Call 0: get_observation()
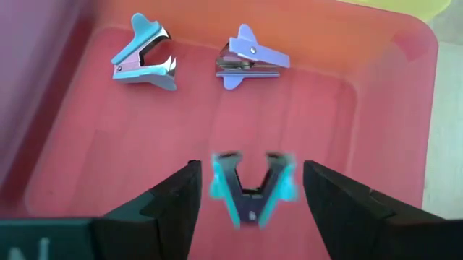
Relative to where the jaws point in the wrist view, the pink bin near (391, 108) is 19 mm up.
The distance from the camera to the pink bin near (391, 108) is 148 mm.
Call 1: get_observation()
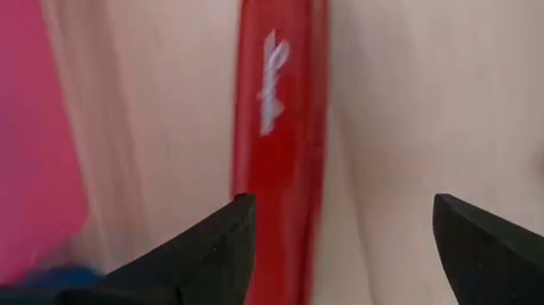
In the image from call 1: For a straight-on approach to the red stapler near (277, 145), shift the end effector 25 mm to the left and 7 mm up.
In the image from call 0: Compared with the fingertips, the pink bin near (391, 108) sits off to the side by 90 mm to the right.
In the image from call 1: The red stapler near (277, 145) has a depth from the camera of 145 mm.
